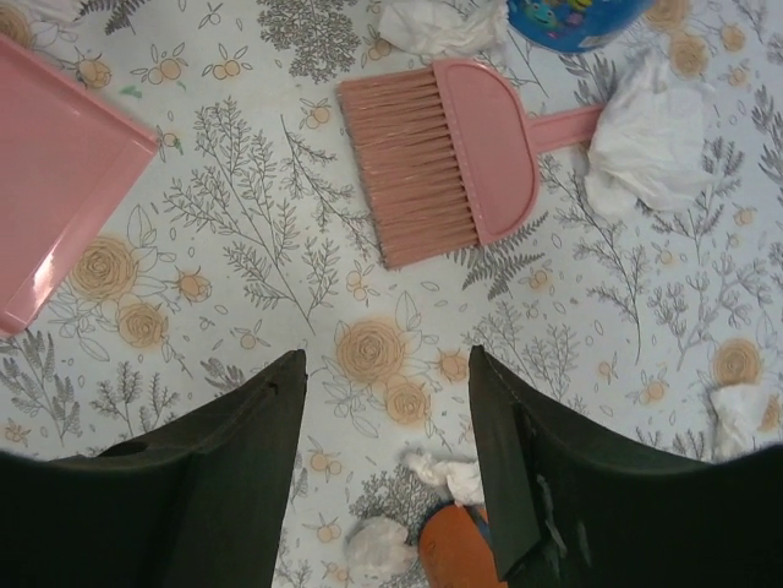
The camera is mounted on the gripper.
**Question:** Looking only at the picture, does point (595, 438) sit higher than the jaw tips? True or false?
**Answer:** false

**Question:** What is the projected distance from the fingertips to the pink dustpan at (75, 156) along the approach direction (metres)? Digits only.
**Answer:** 0.165

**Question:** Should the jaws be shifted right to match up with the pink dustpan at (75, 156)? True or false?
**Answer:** false

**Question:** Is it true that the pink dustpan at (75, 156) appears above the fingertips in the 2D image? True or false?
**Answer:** true

